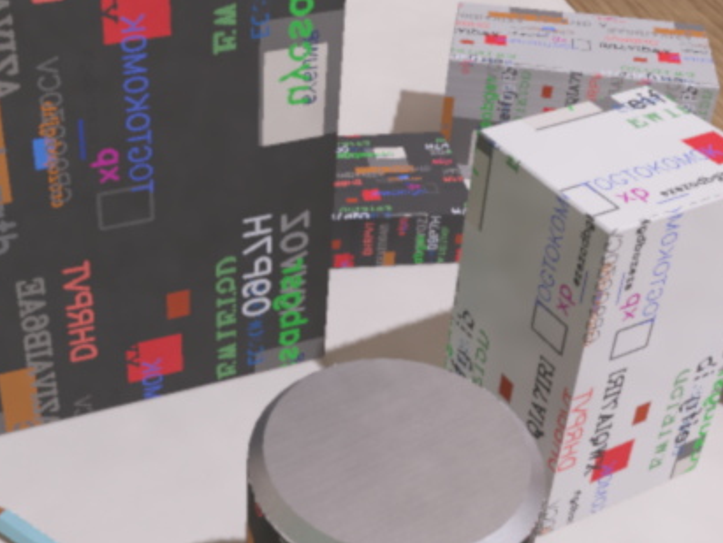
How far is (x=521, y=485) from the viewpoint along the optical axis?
0.917 feet

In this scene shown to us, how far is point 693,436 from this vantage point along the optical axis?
16.78 inches

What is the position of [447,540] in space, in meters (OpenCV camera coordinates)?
(0.019, 0.061, 0.264)

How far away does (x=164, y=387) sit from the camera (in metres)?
0.447

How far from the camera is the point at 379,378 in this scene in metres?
0.306

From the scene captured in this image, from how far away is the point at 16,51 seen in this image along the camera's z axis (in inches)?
13.36

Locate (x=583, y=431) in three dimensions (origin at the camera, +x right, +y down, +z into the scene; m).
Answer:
(0.072, 0.052, 0.384)

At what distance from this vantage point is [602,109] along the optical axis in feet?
1.274

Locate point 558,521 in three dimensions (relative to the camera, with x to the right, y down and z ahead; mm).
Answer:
(68, 87, 410)

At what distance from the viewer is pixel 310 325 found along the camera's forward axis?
46.1 centimetres

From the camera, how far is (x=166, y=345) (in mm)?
435

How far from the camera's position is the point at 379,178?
1.754ft
